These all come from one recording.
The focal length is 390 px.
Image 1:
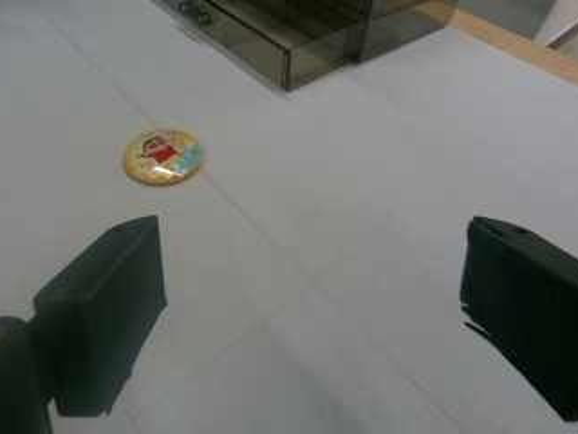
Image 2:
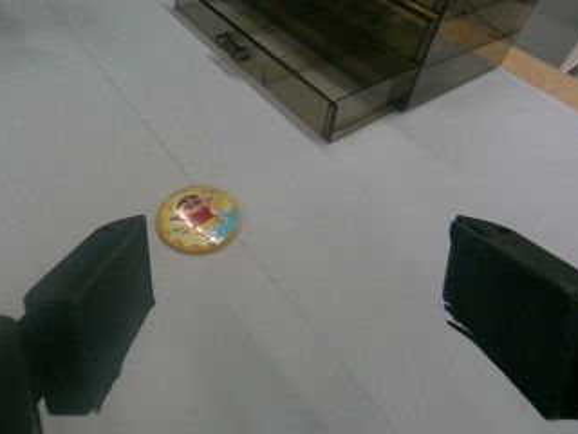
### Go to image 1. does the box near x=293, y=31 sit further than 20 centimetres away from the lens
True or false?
True

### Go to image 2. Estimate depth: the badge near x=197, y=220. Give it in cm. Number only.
20.8

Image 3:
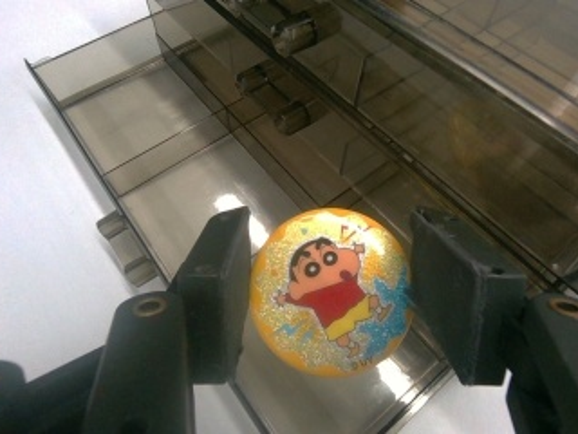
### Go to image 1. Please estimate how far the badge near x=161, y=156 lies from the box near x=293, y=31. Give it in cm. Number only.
18.9

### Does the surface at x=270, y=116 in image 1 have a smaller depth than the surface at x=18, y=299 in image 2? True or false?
False

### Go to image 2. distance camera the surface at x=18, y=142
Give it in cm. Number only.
23.6

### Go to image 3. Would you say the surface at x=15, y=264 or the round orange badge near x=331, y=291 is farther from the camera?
surface at x=15, y=264

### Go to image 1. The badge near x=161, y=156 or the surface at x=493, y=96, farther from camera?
surface at x=493, y=96

